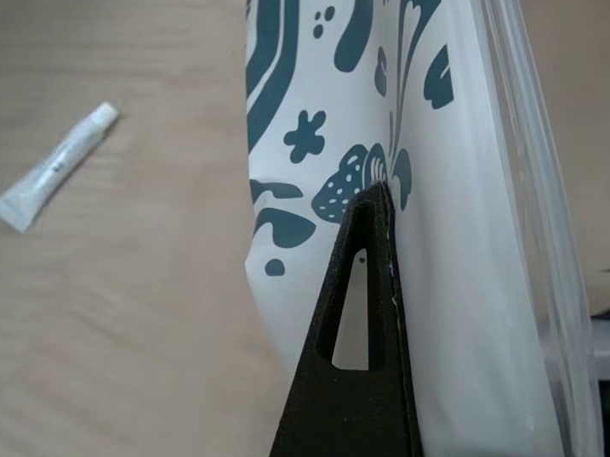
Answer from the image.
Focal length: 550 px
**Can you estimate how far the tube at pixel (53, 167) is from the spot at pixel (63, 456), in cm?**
13.1 centimeters or so.

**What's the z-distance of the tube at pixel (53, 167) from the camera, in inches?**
The camera is 10.7 inches from the tube at pixel (53, 167).

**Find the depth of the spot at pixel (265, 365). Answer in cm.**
It's roughly 21.4 centimeters from the lens.

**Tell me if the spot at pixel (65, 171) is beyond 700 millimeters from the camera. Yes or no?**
No.

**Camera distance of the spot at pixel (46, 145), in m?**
About 0.294 meters from the camera.

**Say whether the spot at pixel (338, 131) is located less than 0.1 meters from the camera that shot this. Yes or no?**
No.

